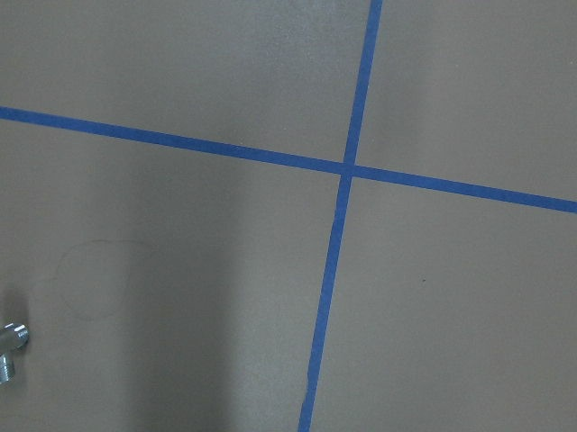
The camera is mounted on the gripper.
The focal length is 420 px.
Q: At what distance from the camera does pixel (265, 17) appear, in cm? Tell me briefly.
A: Pixel (265, 17) sits about 35.5 centimetres away.
Q: Has pixel (425, 320) got more than 15 centimetres of space between it and the camera? Answer yes or no.
A: yes
Q: How far away from the viewer does pixel (47, 258) sit, in cm? Tell me briefly.
A: 35.5 centimetres from the camera.
